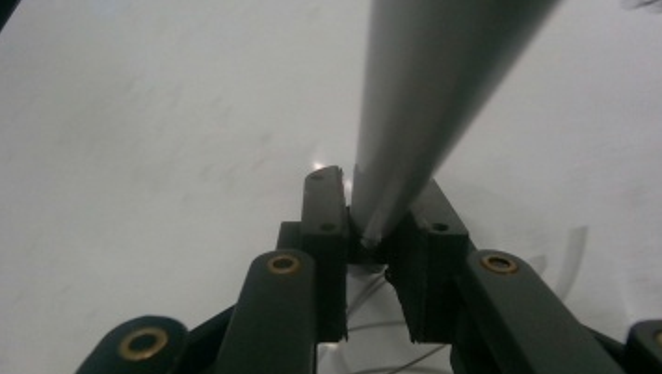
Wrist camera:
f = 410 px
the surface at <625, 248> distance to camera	0.097 m
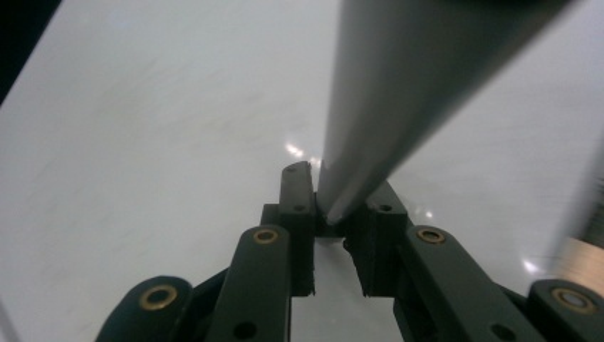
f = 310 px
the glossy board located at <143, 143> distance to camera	0.181 m
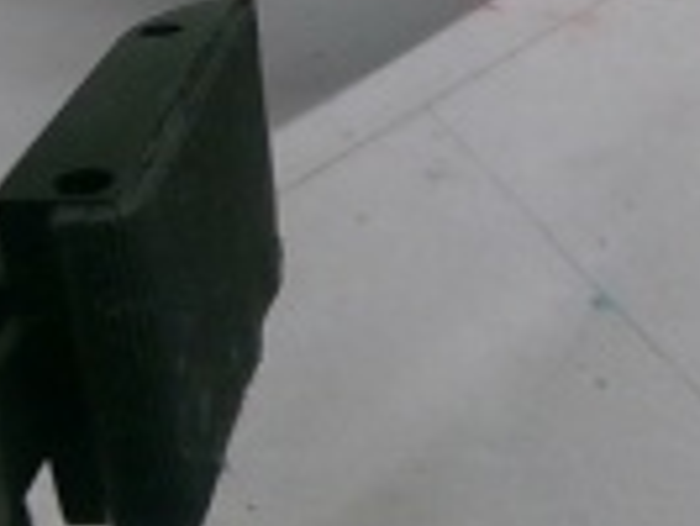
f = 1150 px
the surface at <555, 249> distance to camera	0.164 m
